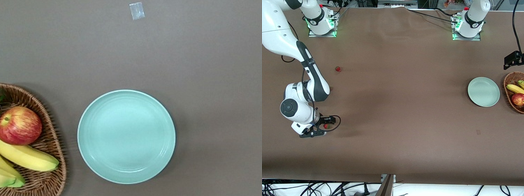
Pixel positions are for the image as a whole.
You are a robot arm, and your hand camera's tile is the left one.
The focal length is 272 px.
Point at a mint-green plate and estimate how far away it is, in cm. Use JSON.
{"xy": [126, 137], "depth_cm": 56.5}
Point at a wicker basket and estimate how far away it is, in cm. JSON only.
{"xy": [26, 195], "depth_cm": 58.1}
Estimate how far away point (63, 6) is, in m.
0.522
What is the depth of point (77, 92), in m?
0.553
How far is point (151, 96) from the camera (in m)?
0.533
